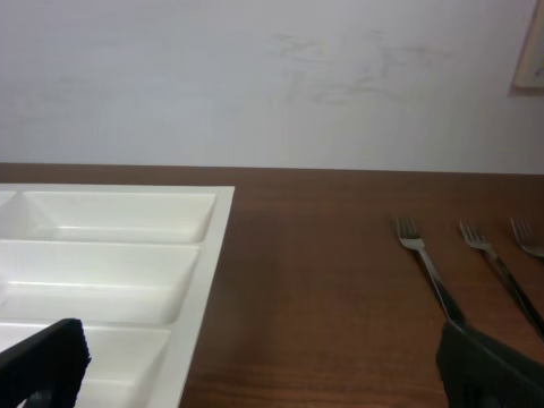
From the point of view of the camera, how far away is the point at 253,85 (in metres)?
0.566

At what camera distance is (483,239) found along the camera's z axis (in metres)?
0.442

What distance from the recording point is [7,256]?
0.350 metres

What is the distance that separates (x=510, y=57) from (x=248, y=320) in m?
0.520

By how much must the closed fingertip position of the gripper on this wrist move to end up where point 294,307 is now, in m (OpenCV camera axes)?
(0.024, 0.062, 0.248)

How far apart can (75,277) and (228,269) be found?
15.2cm

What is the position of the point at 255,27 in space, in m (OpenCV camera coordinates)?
(-0.024, -0.255, 0.527)

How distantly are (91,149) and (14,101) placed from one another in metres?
0.142

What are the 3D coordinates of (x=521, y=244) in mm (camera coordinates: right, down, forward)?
(290, 47, 435)

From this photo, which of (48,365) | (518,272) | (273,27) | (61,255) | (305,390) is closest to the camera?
(48,365)

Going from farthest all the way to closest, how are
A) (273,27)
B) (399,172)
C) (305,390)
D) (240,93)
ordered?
(399,172), (240,93), (273,27), (305,390)

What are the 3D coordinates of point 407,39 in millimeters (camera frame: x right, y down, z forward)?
(192, -235, 526)

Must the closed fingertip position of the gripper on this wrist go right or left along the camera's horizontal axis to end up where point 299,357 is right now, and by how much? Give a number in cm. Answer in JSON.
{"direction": "right", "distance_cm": 2.6}

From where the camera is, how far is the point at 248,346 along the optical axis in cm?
30.3

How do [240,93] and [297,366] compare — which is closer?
[297,366]

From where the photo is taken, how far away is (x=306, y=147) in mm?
611

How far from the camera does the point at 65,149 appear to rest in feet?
2.066

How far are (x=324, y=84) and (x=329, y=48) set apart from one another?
2.03 inches

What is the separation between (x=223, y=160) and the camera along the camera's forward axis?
62.8 cm

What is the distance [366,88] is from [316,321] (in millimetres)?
378

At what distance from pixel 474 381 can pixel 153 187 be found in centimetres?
40.2

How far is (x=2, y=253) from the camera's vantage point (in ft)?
1.142

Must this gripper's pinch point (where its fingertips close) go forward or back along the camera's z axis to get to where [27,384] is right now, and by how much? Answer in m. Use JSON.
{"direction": "back", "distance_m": 0.024}

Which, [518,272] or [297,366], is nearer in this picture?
[297,366]

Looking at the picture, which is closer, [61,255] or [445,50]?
[61,255]

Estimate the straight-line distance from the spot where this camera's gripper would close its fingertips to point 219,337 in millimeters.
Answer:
233

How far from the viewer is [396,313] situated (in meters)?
0.338
